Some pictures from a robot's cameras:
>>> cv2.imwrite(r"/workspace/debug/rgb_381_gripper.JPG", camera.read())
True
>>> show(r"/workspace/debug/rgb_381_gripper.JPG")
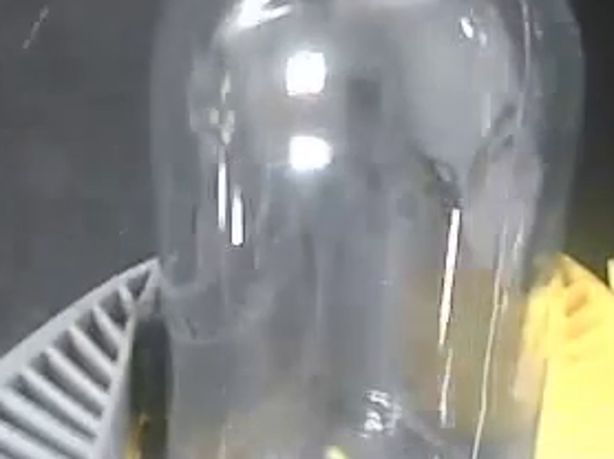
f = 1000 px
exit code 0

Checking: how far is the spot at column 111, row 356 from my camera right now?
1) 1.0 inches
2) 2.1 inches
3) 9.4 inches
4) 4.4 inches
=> 4) 4.4 inches
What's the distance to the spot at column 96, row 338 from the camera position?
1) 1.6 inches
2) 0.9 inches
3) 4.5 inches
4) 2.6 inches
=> 3) 4.5 inches
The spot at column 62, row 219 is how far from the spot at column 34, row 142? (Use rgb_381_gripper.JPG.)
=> 0.5 inches
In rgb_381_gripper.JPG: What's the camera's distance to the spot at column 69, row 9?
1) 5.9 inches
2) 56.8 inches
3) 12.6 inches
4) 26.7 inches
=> 1) 5.9 inches
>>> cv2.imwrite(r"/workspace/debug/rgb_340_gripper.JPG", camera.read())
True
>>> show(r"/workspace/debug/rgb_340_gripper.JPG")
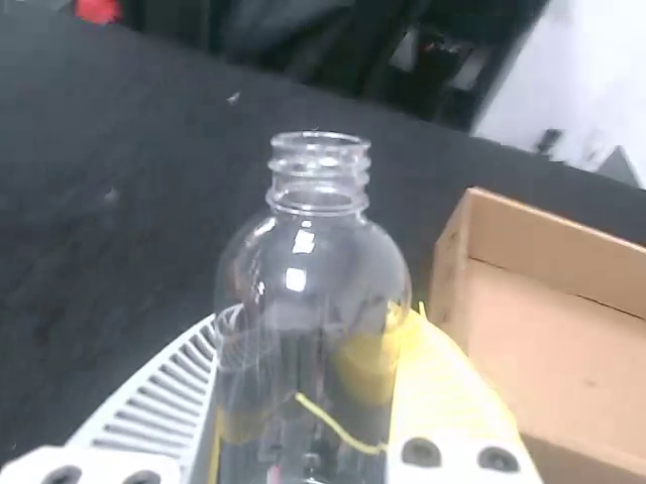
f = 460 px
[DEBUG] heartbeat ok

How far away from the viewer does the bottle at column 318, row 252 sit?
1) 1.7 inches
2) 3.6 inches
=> 2) 3.6 inches
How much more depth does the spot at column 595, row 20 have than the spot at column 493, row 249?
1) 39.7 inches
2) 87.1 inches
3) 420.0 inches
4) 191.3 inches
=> 1) 39.7 inches
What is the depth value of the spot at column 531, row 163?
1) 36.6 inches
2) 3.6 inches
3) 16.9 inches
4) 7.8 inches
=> 3) 16.9 inches
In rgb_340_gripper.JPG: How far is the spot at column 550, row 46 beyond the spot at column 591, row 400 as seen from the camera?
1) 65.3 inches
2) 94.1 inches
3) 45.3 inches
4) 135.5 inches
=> 3) 45.3 inches
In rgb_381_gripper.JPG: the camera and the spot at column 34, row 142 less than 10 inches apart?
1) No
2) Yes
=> 2) Yes
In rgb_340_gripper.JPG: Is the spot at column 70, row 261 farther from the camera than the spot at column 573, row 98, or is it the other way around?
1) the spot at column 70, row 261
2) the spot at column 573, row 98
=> 2) the spot at column 573, row 98
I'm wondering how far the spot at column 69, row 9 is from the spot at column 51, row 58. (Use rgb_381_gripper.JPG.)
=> 0.3 inches
